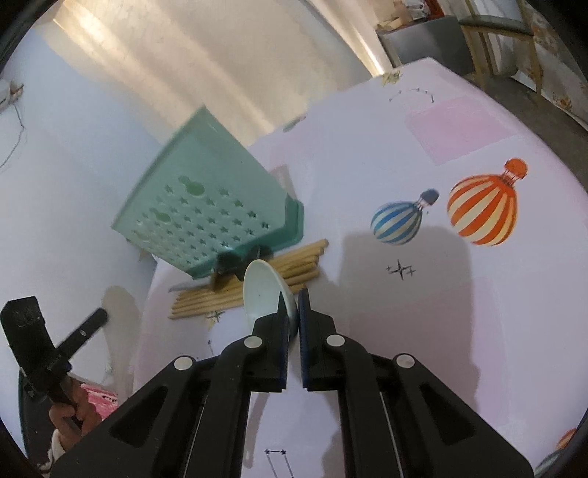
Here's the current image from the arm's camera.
(1) what's the real distance the table near 423,331 to the pale ladle near 264,291
Solution: Roughly 10.3cm.
(2) what is distance between the spot at pixel 434,152 and the spot at pixel 376,86
Solution: Roughly 20.6cm.
(3) For this photo, is the spot at pixel 434,152 or the pale ladle near 264,291 closer to the camera?
Solution: The pale ladle near 264,291 is closer to the camera.
(4) Of the spot at pixel 376,86 and the table near 423,331, which sits deeper in the scene?
Solution: Looks like the spot at pixel 376,86.
(5) In terms of distance from the camera, does the spot at pixel 253,250 exceed the spot at pixel 352,266? Reply YES or NO.
Solution: YES
